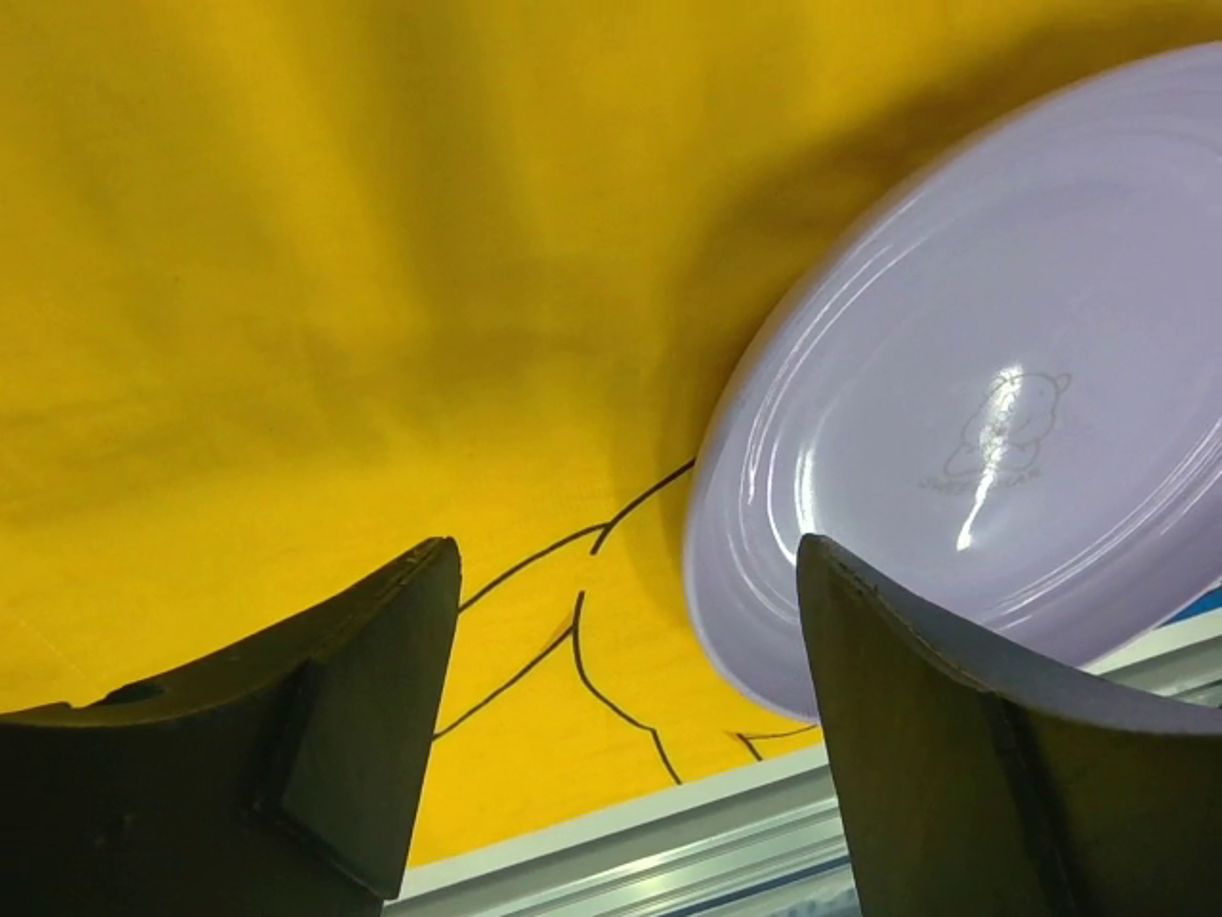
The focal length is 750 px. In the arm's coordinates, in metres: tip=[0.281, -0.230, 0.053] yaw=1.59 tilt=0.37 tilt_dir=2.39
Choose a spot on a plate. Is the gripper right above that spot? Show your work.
Plate: at (982, 402)
Spot straight below the gripper: (587, 455)
Offset right in the image ≈ 0.106 m
Offset up in the image ≈ 0.000 m
Image right, in the arm's axes = (cos(yaw), sin(yaw)) = (cos(1.59), sin(1.59)) = (-0.019, 1.000)
Image up, in the arm's axes = (-sin(yaw), cos(yaw)) = (-1.000, -0.019)
Move = offset right · image right + offset up · image up = 0.106 · (-0.019, 1.000) + 0.000 · (-1.000, -0.019) = (-0.002, 0.106) m
Target = tip + move = (0.281, -0.230) + (-0.002, 0.106) = (0.279, -0.124) m
Distance to move = √((-0.002)² + 0.106²) = 0.106 m
Lined up (within 0.02 m)? 0.106 ≥ 0.02, so no
